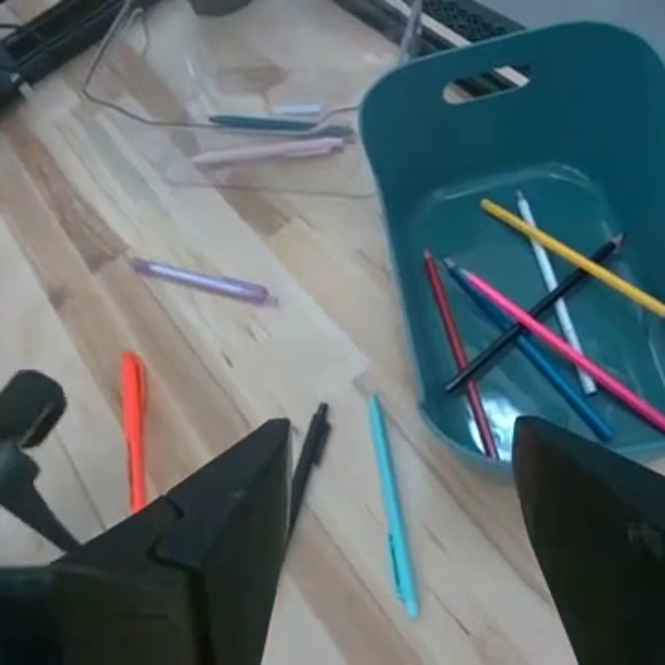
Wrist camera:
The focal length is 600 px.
Input: sideways + vertical offset from gripper axis to the teal bin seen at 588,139
[A] 16.6 centimetres right, 3.7 centimetres up [B] 16.6 centimetres left, 3.7 centimetres up [C] 16.6 centimetres left, 3.7 centimetres down [D] 16.6 centimetres right, 3.7 centimetres down
Output: A
Input: How far off is the teal bin from whoever took this picture?
[A] 20.6 centimetres [B] 43.4 centimetres
Output: B
Input: To center the gripper on the yellow pen, go left or right?
[A] right [B] left
Output: A
Input: Can you tell which is nearer the fingertips, the black pencil seen at 481,362 or the orange pencil seen at 132,366?
[A] the black pencil [B] the orange pencil
Output: A
